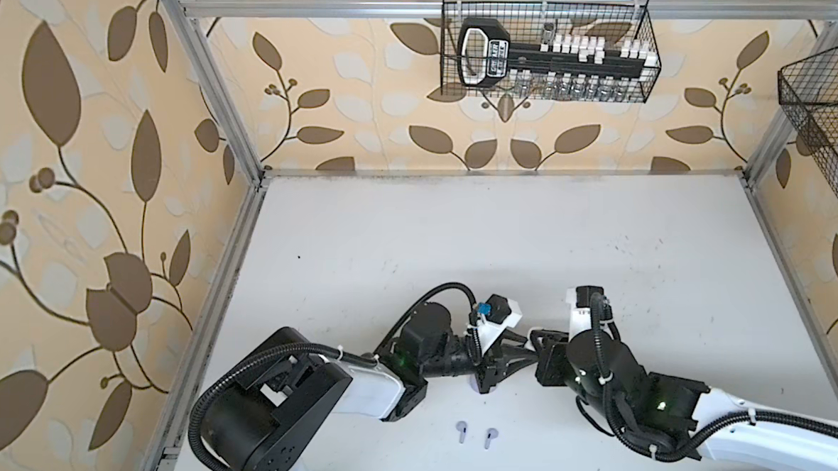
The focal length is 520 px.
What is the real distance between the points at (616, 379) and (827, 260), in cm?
69.4
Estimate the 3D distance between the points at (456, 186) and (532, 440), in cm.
59.7
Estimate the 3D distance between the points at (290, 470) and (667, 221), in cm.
91.0
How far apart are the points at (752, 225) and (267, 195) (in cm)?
108.4
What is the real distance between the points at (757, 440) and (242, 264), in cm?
95.7
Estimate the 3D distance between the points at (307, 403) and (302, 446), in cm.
5.0
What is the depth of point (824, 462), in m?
0.470
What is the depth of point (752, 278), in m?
1.043
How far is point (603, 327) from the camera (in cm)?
70.0
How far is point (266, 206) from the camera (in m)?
1.181
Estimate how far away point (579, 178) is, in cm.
122.3
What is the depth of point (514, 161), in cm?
124.7
